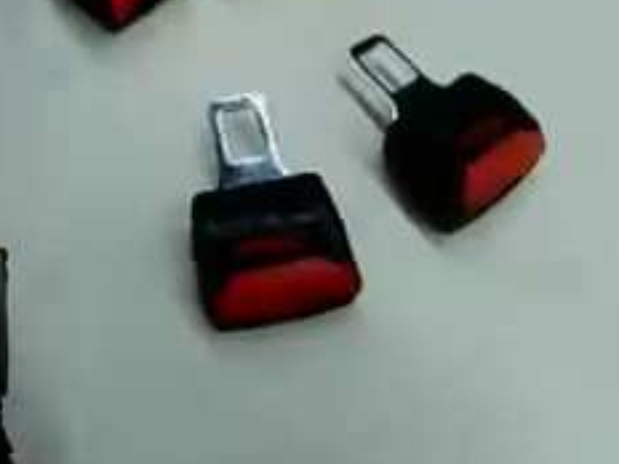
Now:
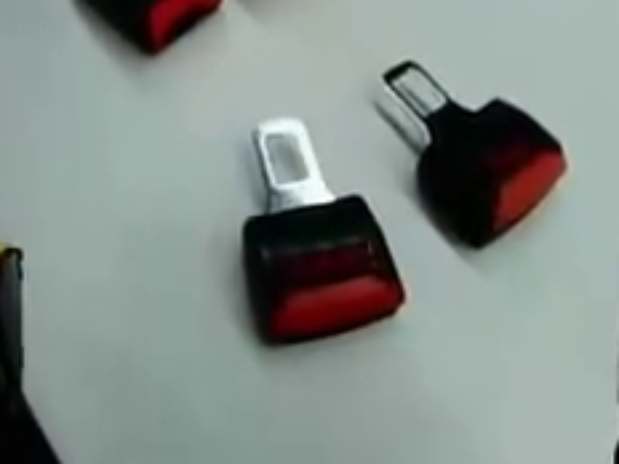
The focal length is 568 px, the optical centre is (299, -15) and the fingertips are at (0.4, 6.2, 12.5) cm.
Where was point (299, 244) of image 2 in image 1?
[250, 222]
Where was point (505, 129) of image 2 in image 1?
[477, 105]
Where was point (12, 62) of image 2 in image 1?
out of view
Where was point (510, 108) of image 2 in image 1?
[483, 82]
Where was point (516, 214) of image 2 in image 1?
[490, 197]
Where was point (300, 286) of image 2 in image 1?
[250, 267]
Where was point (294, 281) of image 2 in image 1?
[244, 261]
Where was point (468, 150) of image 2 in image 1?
[437, 127]
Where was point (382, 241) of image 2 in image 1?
[338, 221]
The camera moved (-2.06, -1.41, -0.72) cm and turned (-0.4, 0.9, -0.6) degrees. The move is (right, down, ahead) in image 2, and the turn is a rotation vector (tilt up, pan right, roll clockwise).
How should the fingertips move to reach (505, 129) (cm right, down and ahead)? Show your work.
Match in image 1: (477, 105)
Lens distortion: too large to triangulate
Depth: about 22.2 cm
Right of the camera: about 8.6 cm
Down from the camera: about 6.0 cm
From the fingertips = (right, down, depth) - fingertips = (8.6, 6.0, 22.2) - (0.4, 6.2, 12.5) = (8.2, -0.2, 9.7) cm
Is that point where the fingertips would close? no
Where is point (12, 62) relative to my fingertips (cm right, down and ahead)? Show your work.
Match in image 1: out of view, so can't triangulate
Depth: about 26.4 cm
Right of the camera: about -14.8 cm
Down from the camera: about 4.0 cm
From the fingertips = (right, down, depth) - fingertips = (-14.8, 4.0, 26.4) - (0.4, 6.2, 12.5) = (-15.2, -2.2, 13.9) cm
Is that point where the fingertips would close? no
